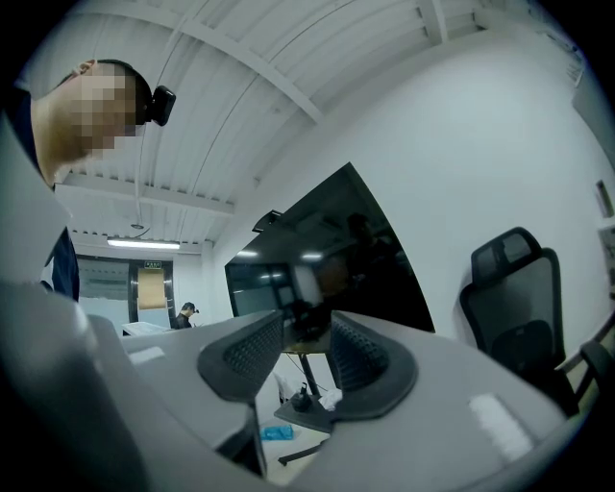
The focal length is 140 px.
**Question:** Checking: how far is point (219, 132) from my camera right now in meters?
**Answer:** 1.12

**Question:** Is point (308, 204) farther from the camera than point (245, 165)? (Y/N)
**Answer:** N

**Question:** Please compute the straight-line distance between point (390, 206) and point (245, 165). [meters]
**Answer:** 1.70

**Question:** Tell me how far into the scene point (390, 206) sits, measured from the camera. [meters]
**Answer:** 0.84

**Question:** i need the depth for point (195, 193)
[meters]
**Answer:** 1.68

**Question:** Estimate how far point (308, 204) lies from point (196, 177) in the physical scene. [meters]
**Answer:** 1.74

